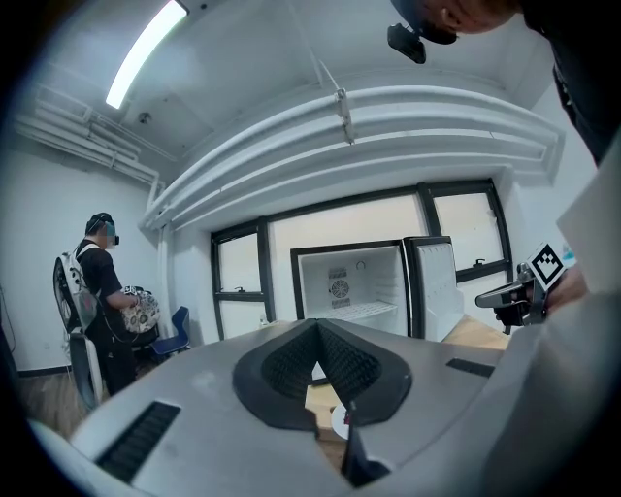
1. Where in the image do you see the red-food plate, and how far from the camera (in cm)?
No red-food plate in view, so I can't say.
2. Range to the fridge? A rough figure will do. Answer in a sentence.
From the lens, the fridge is about 68 centimeters away.
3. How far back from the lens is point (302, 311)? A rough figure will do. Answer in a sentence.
Point (302, 311) lies at roughly 42 centimeters from the camera.
